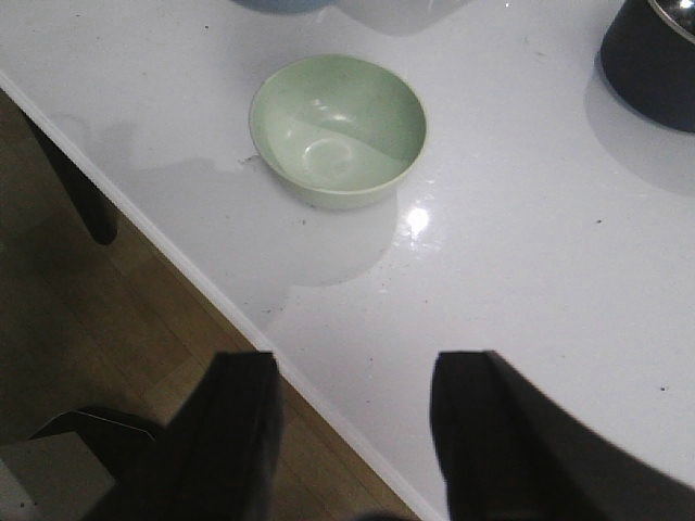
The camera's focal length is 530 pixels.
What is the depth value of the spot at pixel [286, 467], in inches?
~40.9 in
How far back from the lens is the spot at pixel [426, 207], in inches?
~17.2 in
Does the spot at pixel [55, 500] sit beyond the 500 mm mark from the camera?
Yes
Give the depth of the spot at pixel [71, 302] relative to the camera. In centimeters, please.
~115.9 cm
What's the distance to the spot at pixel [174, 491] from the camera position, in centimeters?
~7.5 cm
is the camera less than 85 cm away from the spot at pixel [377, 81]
Yes
